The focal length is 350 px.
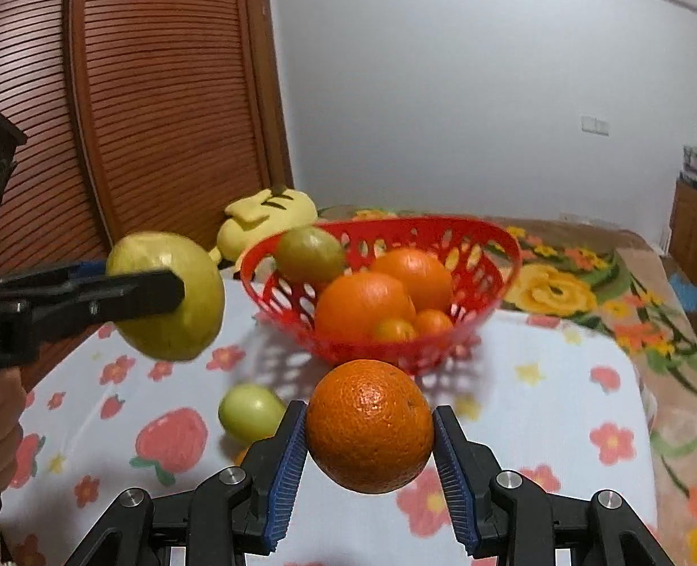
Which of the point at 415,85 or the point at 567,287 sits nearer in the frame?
the point at 567,287

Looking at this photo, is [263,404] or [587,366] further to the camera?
[587,366]

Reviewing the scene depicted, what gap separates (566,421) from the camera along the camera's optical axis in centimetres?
23.0

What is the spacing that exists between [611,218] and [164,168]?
7.436 ft

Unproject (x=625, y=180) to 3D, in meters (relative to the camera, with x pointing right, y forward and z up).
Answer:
(1.597, 1.509, 0.662)

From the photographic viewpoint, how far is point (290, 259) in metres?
0.328

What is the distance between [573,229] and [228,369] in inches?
52.86

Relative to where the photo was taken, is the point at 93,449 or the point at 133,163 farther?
the point at 133,163

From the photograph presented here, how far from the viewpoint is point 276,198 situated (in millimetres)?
1218

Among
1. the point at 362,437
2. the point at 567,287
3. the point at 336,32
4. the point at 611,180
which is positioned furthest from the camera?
the point at 336,32

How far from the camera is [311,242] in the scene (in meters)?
0.325

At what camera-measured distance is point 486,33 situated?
146.4cm

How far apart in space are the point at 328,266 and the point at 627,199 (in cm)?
213.5

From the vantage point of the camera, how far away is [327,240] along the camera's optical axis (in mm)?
331

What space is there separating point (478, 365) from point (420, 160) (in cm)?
195.9

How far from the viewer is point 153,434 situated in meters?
0.266

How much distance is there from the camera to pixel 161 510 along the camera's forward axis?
0.061m

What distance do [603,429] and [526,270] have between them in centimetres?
85.8

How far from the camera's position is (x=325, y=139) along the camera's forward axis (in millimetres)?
2221

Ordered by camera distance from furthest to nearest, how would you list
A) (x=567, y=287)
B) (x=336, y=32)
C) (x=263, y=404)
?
(x=336, y=32) → (x=567, y=287) → (x=263, y=404)

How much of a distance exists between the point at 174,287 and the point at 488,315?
7.70 inches

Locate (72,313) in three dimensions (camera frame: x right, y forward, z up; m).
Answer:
(-0.101, 0.098, -0.008)

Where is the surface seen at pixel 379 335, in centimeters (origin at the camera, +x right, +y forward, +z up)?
(2.3, 24.9, -3.8)
